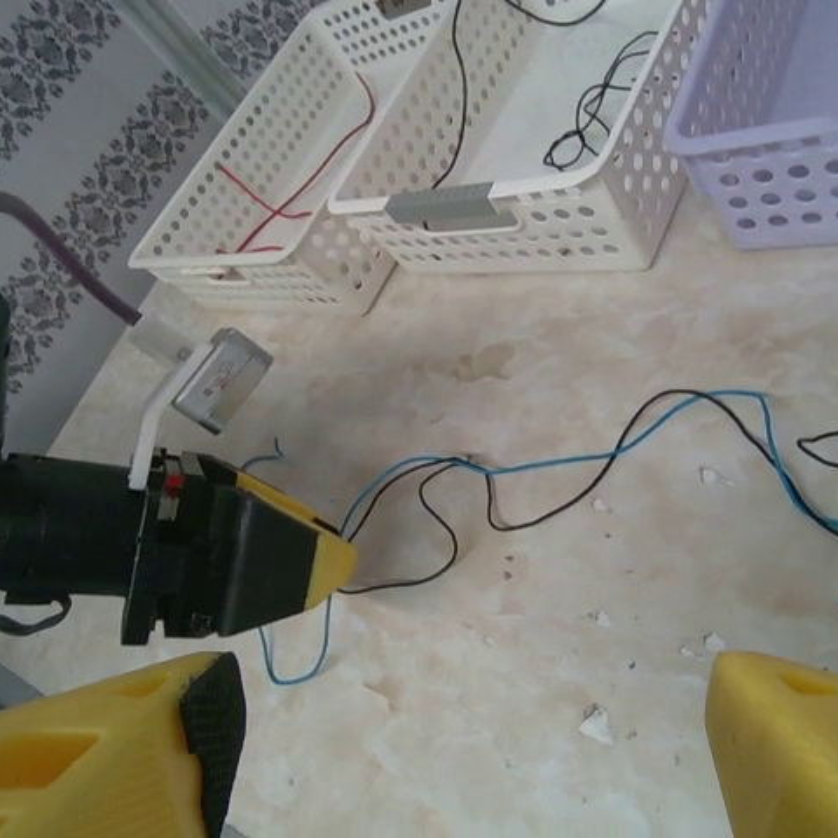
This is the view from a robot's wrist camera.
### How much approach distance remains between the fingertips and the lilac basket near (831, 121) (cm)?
21.4 cm.

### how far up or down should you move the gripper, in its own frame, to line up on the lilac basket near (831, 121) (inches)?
2.5 in up.

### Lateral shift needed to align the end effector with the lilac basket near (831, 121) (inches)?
5.4 in right.

